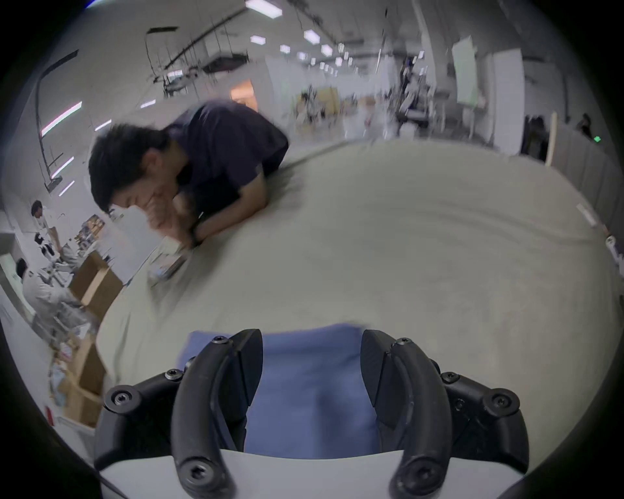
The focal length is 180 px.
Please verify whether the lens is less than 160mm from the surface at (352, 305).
No
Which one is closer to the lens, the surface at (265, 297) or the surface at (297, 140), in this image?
The surface at (265, 297)
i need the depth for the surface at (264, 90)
4686mm
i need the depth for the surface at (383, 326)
191mm
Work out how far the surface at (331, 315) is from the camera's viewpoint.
215mm
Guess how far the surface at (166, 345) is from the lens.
208mm
